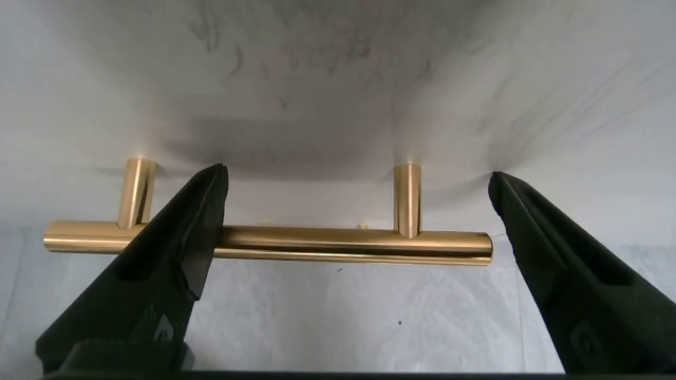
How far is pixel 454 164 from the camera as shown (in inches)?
5.15

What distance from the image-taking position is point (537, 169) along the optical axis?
135 mm

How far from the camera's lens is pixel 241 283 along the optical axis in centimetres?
43.5

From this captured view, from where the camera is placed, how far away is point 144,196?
0.132 metres

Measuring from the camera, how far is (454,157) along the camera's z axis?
12.5cm
